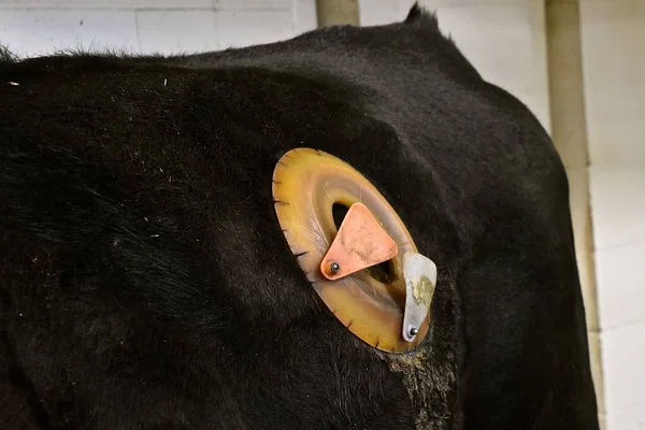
Along the camera's viewing axis, the orange rubber disc is 38.3 inches out.
The estimated depth of the spot at (348, 263) from the camera is 38.4 inches.
The orange rubber disc at pixel (318, 232) and the spot at (348, 263) sit about 1.4 inches from each other.
Along the camera's viewing axis, the spot at (443, 307) is 42.6 inches out.
